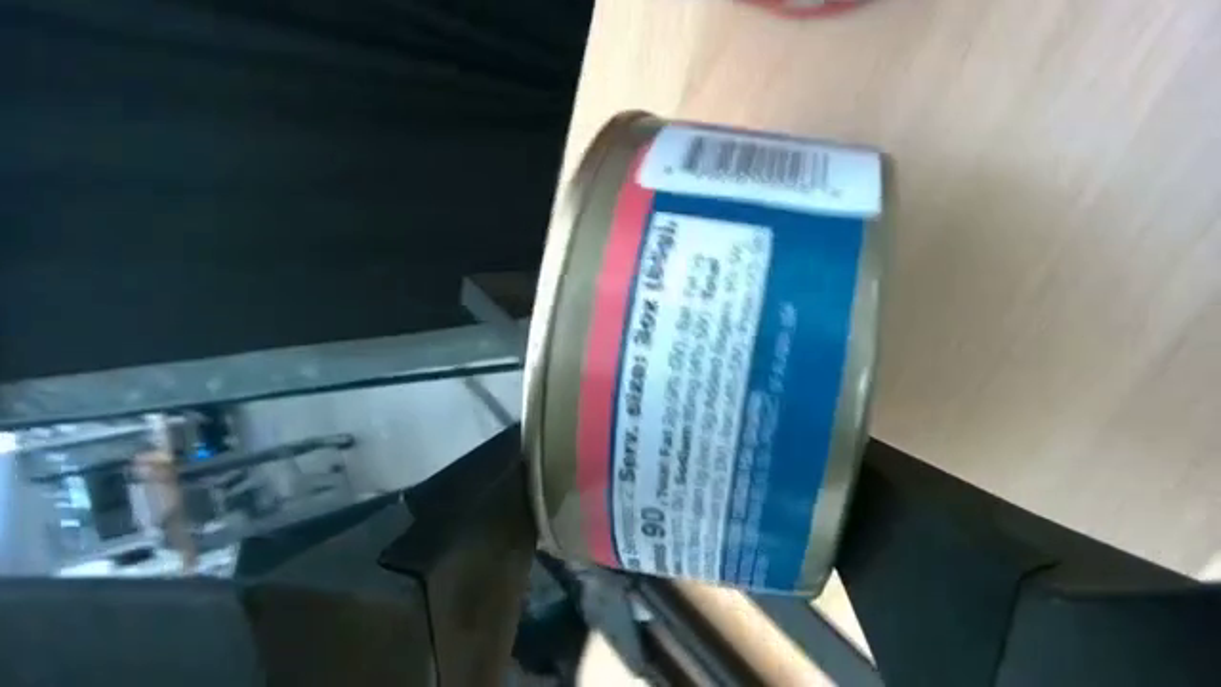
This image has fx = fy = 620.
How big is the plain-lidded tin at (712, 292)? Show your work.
True size: about 6.2 cm
Endpoints: (668, 574), (738, 131)
Size in pixels = sqrt((738 - 668)^2 + (574 - 131)^2) = 448 px
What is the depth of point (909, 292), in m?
0.128
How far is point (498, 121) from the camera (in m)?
1.070
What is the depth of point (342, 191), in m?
0.969
